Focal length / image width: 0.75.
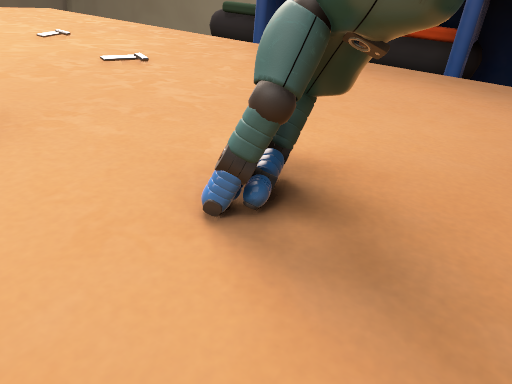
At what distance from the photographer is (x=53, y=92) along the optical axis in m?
0.37

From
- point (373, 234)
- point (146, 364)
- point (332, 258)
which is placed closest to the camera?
point (146, 364)

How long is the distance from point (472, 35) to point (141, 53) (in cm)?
61.0

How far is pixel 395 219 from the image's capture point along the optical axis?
0.703 ft

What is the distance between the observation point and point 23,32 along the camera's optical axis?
0.69 m

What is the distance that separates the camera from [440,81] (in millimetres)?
632

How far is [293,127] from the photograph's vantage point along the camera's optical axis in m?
0.24

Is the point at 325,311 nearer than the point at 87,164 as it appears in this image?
Yes

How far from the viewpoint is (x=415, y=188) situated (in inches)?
9.97

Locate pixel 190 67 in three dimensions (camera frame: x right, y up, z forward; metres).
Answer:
(-0.092, 0.174, 0.544)

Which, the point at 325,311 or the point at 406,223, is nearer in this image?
the point at 325,311

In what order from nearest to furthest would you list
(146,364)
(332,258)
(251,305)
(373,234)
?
(146,364) < (251,305) < (332,258) < (373,234)

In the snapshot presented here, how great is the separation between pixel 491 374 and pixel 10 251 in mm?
186

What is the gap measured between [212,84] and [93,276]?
351 mm

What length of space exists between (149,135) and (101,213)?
11.5 cm

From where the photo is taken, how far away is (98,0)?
9.729ft

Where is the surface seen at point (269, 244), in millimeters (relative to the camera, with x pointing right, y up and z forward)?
(6, -25, 182)

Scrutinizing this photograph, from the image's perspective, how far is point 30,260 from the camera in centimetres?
15.7

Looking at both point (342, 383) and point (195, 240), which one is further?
point (195, 240)

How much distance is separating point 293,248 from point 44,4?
3.58 metres

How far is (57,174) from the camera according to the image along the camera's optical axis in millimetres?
225

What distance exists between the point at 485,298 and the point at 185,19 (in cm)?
281.5

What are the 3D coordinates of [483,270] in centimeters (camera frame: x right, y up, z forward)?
(10.5, -3.6, 18.0)
